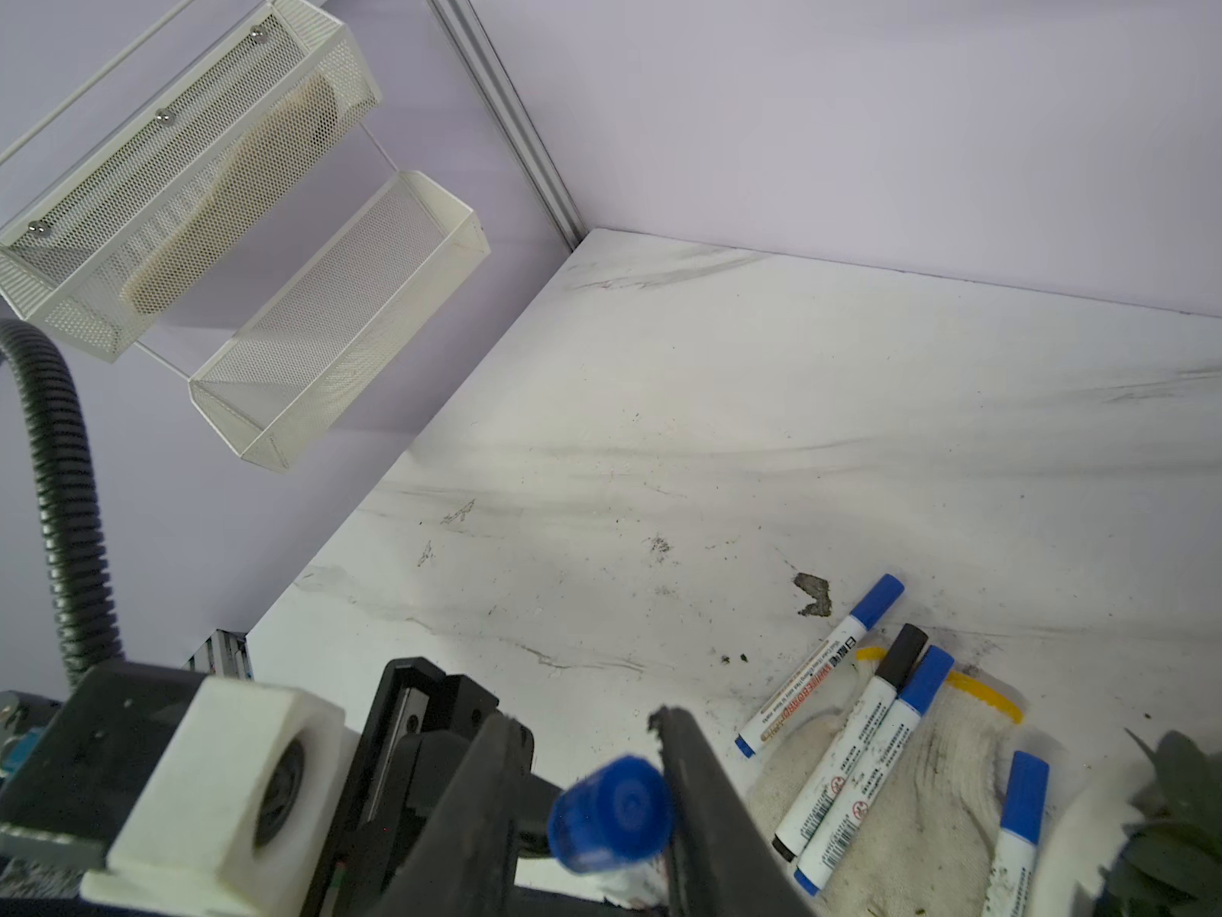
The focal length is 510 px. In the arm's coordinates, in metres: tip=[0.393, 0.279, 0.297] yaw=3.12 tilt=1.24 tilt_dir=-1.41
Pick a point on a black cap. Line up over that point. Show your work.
Black cap: pixel (903, 646)
Going straight down, the gripper lands at: (807, 863)
Gap right in the picture ≈ 0.079 m
Gap up in the picture ≈ 0.088 m
Picture right, in the arm's axes = (cos(yaw), sin(yaw)) = (cos(3.12), sin(3.12)) = (-1.000, 0.022)
Picture up, in the arm's axes = (-sin(yaw), cos(yaw)) = (-0.022, -1.000)
Move = gap right · picture right + gap up · picture up = 0.079 · (-1.000, 0.022) + 0.088 · (-0.022, -1.000) = (-0.081, -0.086) m
Goal = tip + move = (0.393, 0.279) + (-0.081, -0.086) = (0.312, 0.193) m
Distance to move = √((-0.081)² + (-0.086)²) = 0.118 m
Lined up before moving (within 0.02 m)? 0.118 ≥ 0.02, so no
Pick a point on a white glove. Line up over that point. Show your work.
White glove: pixel (913, 801)
Going straight down, the gripper lands at: (807, 863)
Gap right in the picture ≈ 0.058 m
Gap up in the picture ≈ 0.022 m
Picture right, in the arm's axes = (cos(yaw), sin(yaw)) = (cos(3.12), sin(3.12)) = (-1.000, 0.022)
Picture up, in the arm's axes = (-sin(yaw), cos(yaw)) = (-0.022, -1.000)
Move = gap right · picture right + gap up · picture up = 0.058 · (-1.000, 0.022) + 0.022 · (-0.022, -1.000) = (-0.058, -0.021) m
Goal = tip + move = (0.393, 0.279) + (-0.058, -0.021) = (0.335, 0.258) m
Distance to move = √((-0.058)² + (-0.021)²) = 0.062 m
Lined up before moving (within 0.02 m)? 0.062 ≥ 0.02, so no
